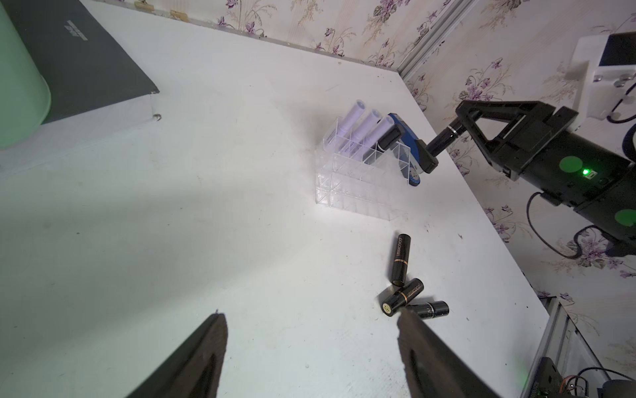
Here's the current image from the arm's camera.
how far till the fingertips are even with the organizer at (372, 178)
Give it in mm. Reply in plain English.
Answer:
313 millimeters.
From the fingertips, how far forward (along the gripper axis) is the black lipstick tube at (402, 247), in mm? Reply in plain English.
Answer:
213 millimeters.
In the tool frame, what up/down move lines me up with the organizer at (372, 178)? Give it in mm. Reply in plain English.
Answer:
In the gripper's frame, the vertical correction needed to align with the organizer at (372, 178) is 69 millimeters down.
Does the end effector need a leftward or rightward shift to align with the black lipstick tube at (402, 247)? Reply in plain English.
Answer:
I'm going with right.
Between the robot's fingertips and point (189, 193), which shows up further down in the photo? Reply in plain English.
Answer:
In the photo, the robot's fingertips appear further down.
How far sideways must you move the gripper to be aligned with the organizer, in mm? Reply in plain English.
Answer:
Roughly 106 millimeters right for the organizer.
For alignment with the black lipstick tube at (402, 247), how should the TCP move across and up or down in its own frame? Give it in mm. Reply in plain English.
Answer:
It's 139 millimeters right and 136 millimeters down in the gripper's frame.
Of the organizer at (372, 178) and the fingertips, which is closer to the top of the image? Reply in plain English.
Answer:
The organizer at (372, 178) is nearer the top of the image than the fingertips.
